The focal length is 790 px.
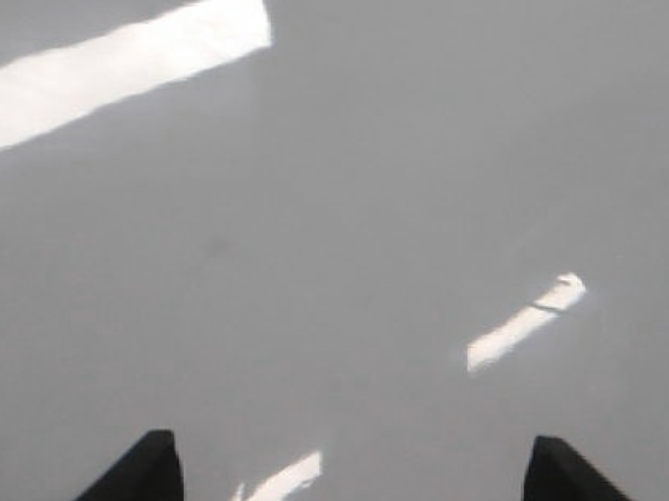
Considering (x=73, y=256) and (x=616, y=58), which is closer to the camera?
(x=73, y=256)

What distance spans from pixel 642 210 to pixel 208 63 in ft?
0.492

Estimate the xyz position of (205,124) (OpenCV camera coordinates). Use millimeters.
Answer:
(-33, -32, 206)

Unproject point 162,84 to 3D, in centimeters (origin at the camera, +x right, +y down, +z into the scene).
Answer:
(-4.4, -4.2, 20.4)

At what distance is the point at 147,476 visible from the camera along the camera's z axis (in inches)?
3.76

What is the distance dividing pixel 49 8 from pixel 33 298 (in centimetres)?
7.1

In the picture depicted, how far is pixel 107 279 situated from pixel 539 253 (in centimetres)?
12.8

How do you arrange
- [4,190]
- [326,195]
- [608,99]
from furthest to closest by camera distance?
[608,99] → [326,195] → [4,190]

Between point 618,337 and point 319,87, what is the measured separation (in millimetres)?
120

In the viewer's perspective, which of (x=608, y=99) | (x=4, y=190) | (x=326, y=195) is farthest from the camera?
(x=608, y=99)

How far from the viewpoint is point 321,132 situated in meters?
0.220

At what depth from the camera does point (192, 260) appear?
0.644 ft

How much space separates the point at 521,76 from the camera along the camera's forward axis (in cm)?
25.6

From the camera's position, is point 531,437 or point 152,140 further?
point 531,437

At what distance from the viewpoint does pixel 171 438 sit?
107 mm

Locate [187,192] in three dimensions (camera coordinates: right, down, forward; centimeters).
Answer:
(-3.7, -1.4, 20.0)

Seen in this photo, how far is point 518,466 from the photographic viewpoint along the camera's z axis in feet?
0.722

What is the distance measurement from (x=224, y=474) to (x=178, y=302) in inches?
1.66

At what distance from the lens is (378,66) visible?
0.233m

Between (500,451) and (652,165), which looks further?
(652,165)

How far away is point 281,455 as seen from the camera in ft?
0.635

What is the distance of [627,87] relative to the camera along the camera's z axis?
275 millimetres

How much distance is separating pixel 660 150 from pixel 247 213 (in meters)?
0.153
